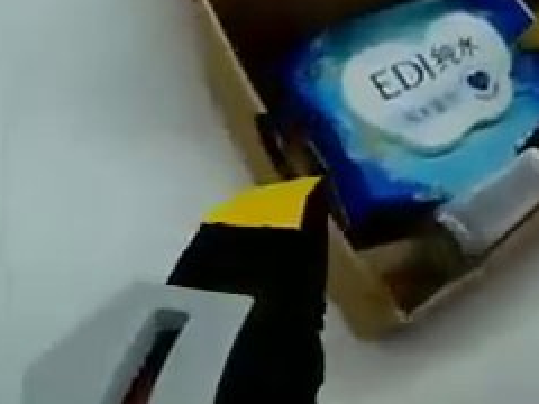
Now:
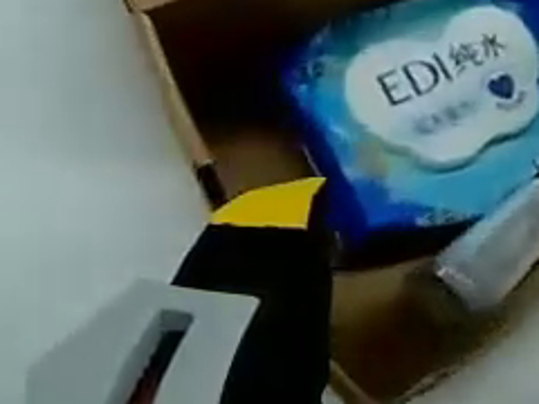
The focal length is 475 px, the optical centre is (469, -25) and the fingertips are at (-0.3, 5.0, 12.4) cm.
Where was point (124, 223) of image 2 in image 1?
[165, 194]
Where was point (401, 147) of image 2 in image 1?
[394, 135]
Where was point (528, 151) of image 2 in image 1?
[506, 136]
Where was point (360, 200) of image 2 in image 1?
[364, 177]
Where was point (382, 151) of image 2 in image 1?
[379, 139]
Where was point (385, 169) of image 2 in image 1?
[382, 154]
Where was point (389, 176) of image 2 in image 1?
[387, 160]
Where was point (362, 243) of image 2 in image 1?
[367, 215]
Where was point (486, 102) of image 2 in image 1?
[466, 94]
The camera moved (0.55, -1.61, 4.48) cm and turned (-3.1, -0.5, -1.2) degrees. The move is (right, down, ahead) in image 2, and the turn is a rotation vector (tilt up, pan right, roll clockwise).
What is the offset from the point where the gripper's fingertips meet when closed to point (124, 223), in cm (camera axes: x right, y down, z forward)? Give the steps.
Same point in image 1: (165, 194)
Lens distortion: too large to triangulate
Depth by eye ≈ 15.1 cm
Right of the camera ≈ -15.8 cm
Down from the camera ≈ 11.3 cm
From the fingertips = (right, down, depth) - fingertips = (-15.8, 11.3, 15.1) - (-0.3, 5.0, 12.4) = (-15.5, 6.3, 2.7) cm
Between the fingers? no
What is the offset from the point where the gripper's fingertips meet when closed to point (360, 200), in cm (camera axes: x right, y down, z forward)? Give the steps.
Same point in image 1: (364, 177)
Lens distortion: too large to triangulate
Depth by eye ≈ 17.8 cm
Right of the camera ≈ -4.5 cm
Down from the camera ≈ 9.4 cm
From the fingertips = (right, down, depth) - fingertips = (-4.5, 9.4, 17.8) - (-0.3, 5.0, 12.4) = (-4.2, 4.4, 5.4) cm
Between the fingers? no
